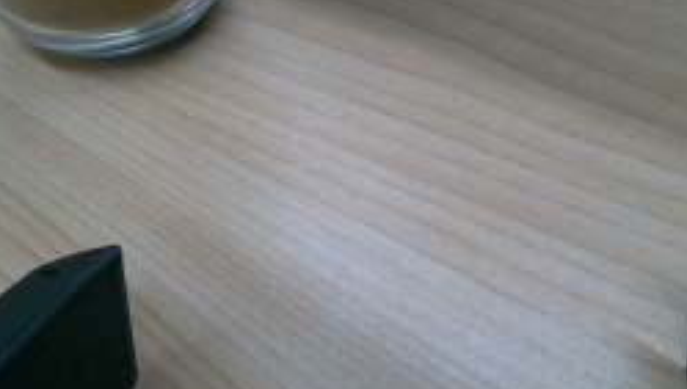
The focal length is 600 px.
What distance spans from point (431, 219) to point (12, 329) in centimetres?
8.0

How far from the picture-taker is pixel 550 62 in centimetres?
15.4

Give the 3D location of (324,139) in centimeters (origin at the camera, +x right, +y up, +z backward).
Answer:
(-0.4, 1.2, -13.7)

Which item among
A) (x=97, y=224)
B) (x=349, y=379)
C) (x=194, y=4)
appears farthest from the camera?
(x=194, y=4)

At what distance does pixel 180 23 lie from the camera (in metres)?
0.153

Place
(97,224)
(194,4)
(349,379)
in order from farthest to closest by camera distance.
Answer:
(194,4) → (97,224) → (349,379)

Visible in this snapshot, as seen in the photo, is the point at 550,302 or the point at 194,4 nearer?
the point at 550,302

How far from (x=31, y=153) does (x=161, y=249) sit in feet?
0.140

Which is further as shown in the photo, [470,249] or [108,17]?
[108,17]

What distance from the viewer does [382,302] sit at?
0.357 feet

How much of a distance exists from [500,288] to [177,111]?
3.30 inches

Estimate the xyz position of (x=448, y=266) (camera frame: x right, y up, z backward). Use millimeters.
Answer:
(20, -14, -114)

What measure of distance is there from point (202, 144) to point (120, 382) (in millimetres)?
62

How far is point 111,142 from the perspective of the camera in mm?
136

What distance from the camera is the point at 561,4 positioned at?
6.72 inches

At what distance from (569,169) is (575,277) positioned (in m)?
0.028

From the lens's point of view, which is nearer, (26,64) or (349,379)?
(349,379)

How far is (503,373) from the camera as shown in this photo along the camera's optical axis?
3.92 inches

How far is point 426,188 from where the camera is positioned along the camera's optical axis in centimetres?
12.7

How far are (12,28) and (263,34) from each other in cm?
6.1

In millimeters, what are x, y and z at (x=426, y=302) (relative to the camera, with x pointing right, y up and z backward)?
(15, -20, -109)

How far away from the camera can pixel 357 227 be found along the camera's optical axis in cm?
12.0

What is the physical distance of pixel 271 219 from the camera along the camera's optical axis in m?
0.122
